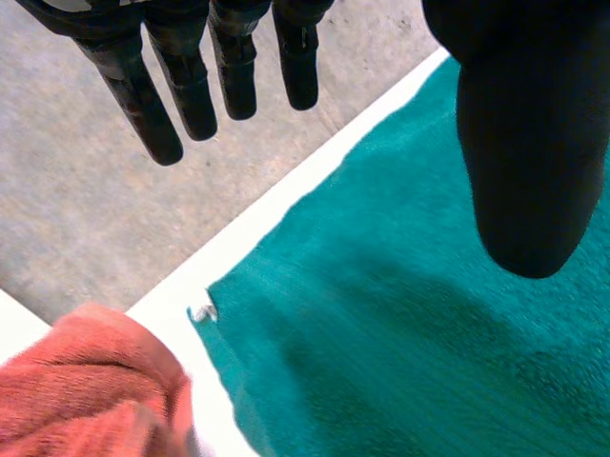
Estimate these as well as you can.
**Question:** The spot at pixel (25, 381): more than 0.094 m from the lens or not?
**Answer:** yep

**Question:** Please report the distance between the lens and the spot at pixel (34, 178). Roughly is fine.
**Answer:** about 0.55 m

**Question:** What distance is the spot at pixel (7, 238) from the camera at? Roughly is fine.
**Answer:** about 0.56 m

**Question:** What depth would a depth sensor at the camera report for the spot at pixel (50, 304)? Roughly is fine.
**Answer:** about 0.60 m

**Question:** What distance is the spot at pixel (18, 118) from the camera at? Roughly is fine.
**Answer:** about 0.52 m

**Question:** the depth at the spot at pixel (190, 264)? Roughly is fine.
**Answer:** about 0.60 m

**Question:** need distance the spot at pixel (50, 304) to the spot at pixel (30, 59)
Roughly is fine.
**Answer:** about 0.37 m

**Question:** the depth at the spot at pixel (30, 59)? Roughly is fine.
**Answer:** about 0.51 m

